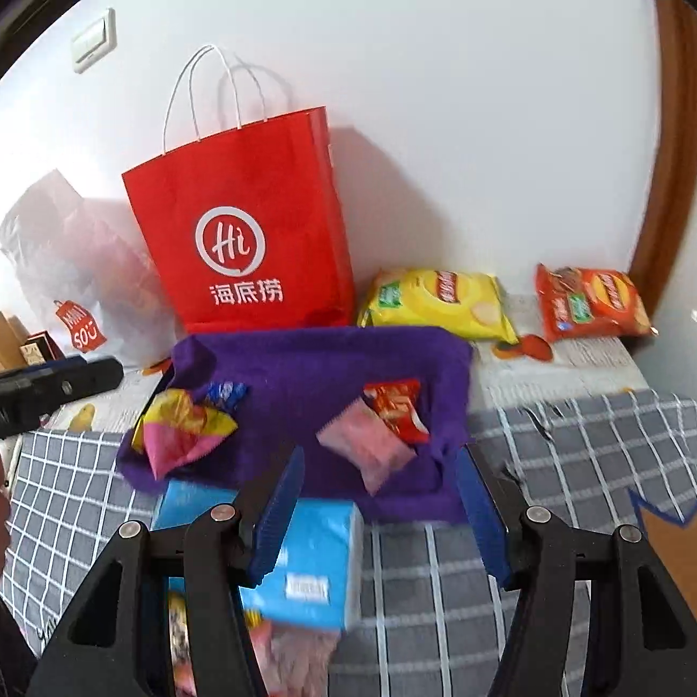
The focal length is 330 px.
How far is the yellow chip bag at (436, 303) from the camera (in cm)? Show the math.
Real size ≈ 16.4 cm
Edge pixels: (370, 297), (502, 309)
Size in the image = √((502 − 370)² + (309 − 297)²) = 133 px
Distance from the camera = focal length × real size ÷ size in the image = 330 × 16.4 ÷ 133 = 40.7 cm
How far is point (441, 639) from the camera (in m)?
0.17
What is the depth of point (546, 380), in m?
0.34
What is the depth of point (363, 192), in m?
0.37
